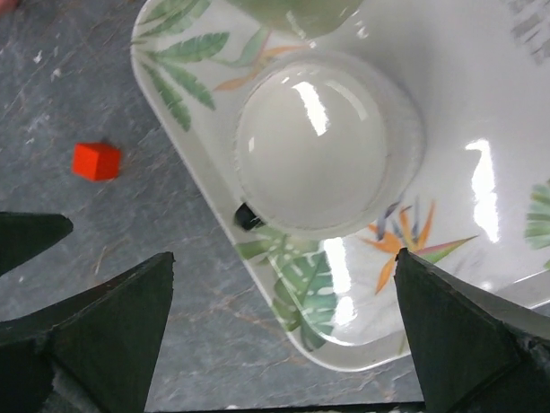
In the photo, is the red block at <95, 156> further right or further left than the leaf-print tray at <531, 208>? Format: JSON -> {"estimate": "left"}
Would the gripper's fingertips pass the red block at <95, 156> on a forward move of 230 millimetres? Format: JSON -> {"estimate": true}
